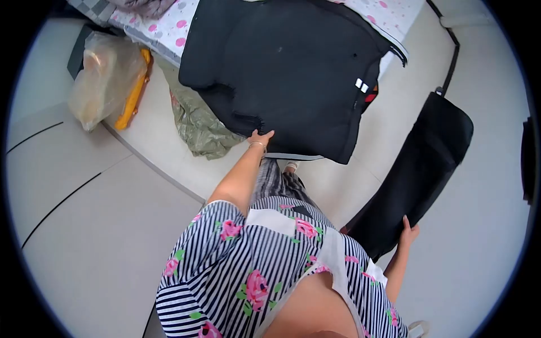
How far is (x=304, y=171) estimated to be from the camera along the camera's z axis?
1320mm

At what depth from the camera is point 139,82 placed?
37.08 inches

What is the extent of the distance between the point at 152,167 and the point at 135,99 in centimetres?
63.3

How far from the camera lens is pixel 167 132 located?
117.9 centimetres

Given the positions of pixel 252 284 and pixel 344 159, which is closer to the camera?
pixel 252 284

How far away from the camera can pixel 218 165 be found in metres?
1.250

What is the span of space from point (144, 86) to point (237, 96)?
1.048m

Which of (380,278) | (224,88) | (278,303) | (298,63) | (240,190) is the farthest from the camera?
(224,88)

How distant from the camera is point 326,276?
214 mm

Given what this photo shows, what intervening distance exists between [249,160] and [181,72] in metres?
0.446

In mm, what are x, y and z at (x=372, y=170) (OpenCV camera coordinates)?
(952, 101, 1420)

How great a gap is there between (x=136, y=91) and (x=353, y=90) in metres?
1.461

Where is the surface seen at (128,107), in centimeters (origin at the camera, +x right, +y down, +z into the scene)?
(-116.2, -43.0, 100.3)

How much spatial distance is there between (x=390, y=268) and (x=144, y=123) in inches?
71.15

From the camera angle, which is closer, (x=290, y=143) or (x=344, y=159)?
(x=290, y=143)

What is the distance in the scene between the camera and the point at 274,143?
26.25 inches

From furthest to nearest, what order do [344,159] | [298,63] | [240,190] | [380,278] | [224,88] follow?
[344,159]
[224,88]
[298,63]
[240,190]
[380,278]

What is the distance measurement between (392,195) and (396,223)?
10.7 centimetres

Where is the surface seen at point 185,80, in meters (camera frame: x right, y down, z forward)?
(-0.341, -0.315, 0.576)

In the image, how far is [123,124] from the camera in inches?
42.45

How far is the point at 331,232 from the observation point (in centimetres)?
29.6

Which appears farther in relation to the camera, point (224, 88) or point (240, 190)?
point (224, 88)

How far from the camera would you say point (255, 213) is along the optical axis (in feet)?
0.898
